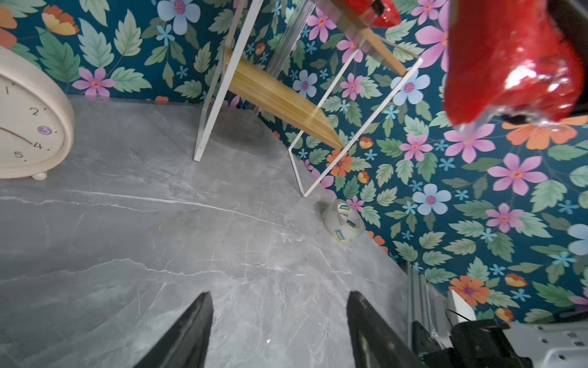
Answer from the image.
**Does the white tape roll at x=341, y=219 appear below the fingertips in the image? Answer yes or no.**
No.

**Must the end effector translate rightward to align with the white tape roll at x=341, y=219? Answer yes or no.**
Yes

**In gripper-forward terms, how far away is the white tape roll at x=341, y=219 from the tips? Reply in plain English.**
The along-axis distance from the fingertips to the white tape roll at x=341, y=219 works out to 13.7 in.

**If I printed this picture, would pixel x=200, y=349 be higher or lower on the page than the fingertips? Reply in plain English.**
Pixel x=200, y=349 is lower in the picture.

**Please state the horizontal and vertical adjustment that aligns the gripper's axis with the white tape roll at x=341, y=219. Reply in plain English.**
The alignment correction needed for the white tape roll at x=341, y=219 in the tool frame is 5.9 in to the right and 7.9 in down.

